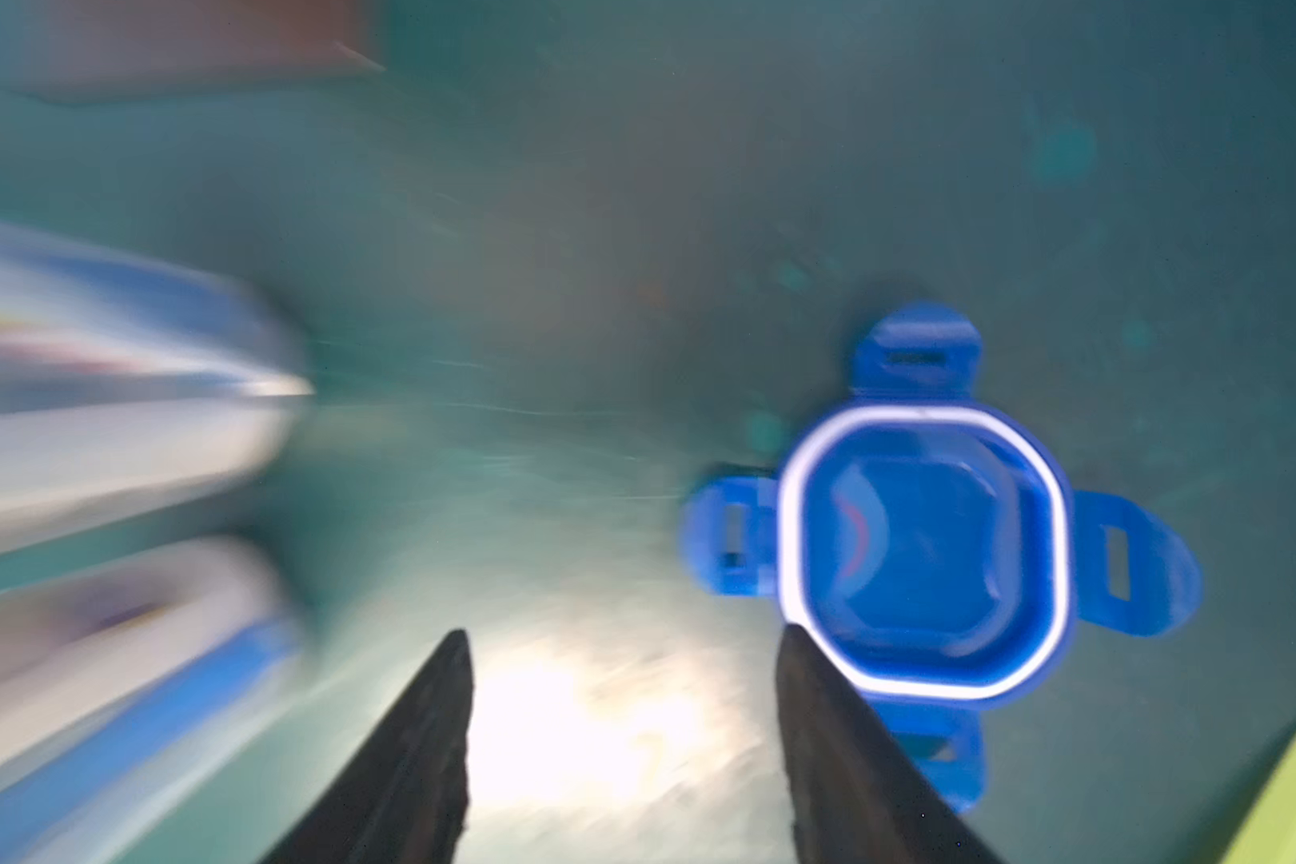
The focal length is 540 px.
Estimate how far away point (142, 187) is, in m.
0.22
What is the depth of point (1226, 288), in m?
0.16
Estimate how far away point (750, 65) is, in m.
0.19
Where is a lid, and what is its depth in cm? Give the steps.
Location: (923, 519)
Endpoints: (777, 552), (1070, 552)
Span in pixels = 1070 - 777 = 293 px
Physical span ~ 8.4 cm
Depth = focal length * physical span / span in pixels = 540 * 8.4 / 293 = 15.5 cm
